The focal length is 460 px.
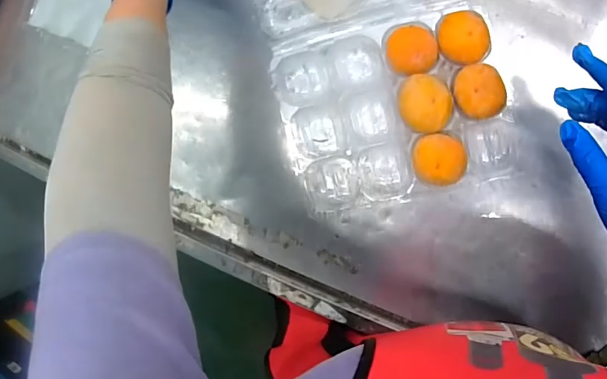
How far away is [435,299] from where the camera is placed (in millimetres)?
467

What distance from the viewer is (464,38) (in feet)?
1.255

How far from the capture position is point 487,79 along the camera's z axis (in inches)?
15.45

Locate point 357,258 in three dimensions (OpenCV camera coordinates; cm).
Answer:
(5.7, 7.3, 48.0)

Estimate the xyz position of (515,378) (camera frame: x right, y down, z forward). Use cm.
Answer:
(12.1, 10.5, 22.5)

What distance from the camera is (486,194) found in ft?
1.451

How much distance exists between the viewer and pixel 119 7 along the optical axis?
0.352m

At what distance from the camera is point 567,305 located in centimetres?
43.1

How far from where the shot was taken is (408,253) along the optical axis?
0.467 meters

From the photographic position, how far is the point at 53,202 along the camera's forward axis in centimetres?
28.1

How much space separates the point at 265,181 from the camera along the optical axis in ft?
1.611
